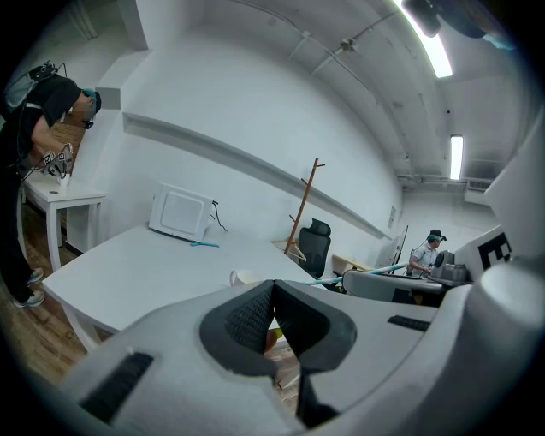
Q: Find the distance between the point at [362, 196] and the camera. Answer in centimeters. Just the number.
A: 184.4
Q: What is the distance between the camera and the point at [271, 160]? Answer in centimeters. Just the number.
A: 117.7
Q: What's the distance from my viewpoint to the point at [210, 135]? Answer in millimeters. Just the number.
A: 924
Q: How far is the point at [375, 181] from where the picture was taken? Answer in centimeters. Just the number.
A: 198.1
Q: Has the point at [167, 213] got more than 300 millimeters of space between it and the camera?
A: Yes.
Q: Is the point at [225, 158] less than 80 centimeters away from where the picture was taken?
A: No.
